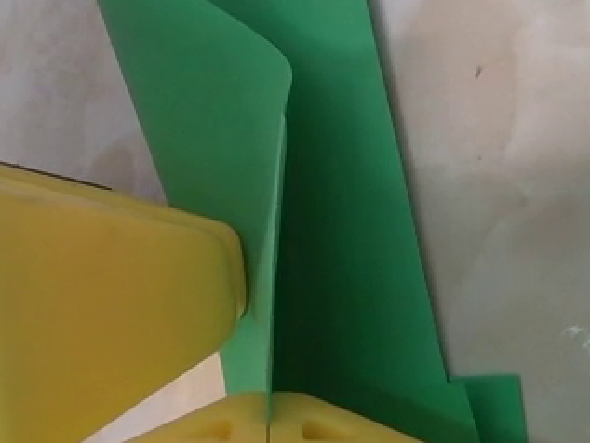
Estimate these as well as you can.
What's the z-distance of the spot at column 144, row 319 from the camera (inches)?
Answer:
About 3.5 inches from the camera.
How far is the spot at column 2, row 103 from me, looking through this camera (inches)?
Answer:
Approximately 9.6 inches.
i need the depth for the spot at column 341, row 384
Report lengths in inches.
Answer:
The camera is 4.2 inches from the spot at column 341, row 384.
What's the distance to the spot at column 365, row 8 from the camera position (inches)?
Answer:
Its depth is about 4.2 inches.
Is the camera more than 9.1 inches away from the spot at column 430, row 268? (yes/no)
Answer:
no
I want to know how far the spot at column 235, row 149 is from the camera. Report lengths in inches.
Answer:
The spot at column 235, row 149 sits about 4.9 inches away.
